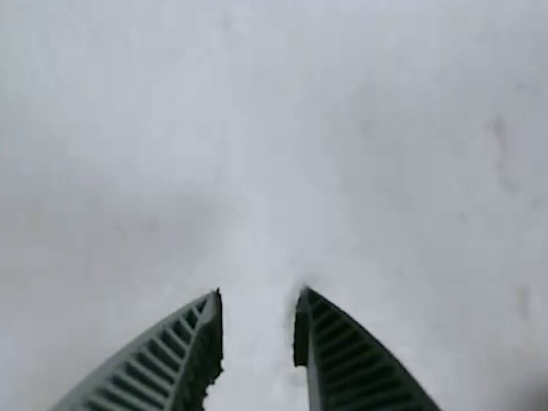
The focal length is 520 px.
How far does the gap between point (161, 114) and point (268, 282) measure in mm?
63

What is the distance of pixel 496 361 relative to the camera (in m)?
0.175

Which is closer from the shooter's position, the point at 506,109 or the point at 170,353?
the point at 170,353

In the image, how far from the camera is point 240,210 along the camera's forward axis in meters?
0.165

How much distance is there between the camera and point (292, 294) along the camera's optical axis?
16.7cm

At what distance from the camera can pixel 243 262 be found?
0.541ft

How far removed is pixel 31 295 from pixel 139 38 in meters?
0.087

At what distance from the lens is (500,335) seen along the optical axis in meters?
0.176

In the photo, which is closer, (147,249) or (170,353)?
(170,353)

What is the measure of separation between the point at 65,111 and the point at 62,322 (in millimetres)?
66

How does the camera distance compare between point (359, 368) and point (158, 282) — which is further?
point (158, 282)

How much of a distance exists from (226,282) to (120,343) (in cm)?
3.8

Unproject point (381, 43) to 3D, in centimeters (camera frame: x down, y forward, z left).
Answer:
(-5.2, 17.1, -3.5)

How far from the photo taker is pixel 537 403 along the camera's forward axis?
177 mm

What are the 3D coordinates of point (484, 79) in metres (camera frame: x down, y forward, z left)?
(-0.041, 0.176, -0.069)

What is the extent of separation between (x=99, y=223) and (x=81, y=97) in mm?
40

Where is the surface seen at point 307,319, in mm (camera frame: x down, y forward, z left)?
(27, 122, -8)

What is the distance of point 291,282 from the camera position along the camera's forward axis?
16.7 cm

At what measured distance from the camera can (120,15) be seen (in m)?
0.160

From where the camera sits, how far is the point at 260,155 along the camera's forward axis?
166 mm

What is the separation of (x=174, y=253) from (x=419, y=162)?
0.277ft
